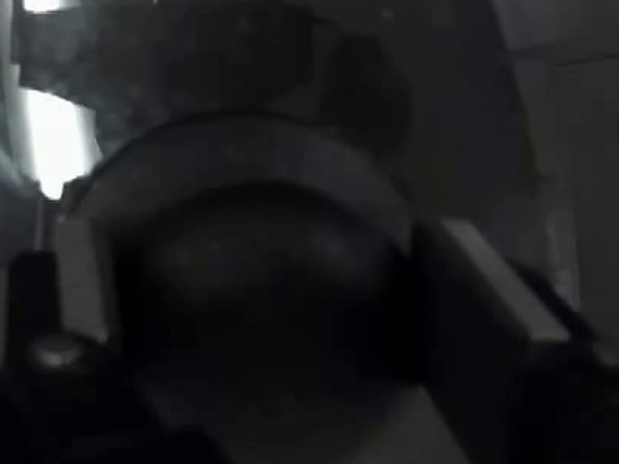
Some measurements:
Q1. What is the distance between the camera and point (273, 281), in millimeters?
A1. Approx. 152 mm

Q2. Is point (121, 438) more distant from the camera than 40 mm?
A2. Yes

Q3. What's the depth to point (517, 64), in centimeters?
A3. Approx. 22 cm

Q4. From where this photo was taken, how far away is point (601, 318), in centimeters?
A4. Approx. 22 cm

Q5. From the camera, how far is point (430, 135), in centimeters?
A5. Approx. 21 cm

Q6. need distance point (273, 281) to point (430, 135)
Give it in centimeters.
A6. Approx. 7 cm

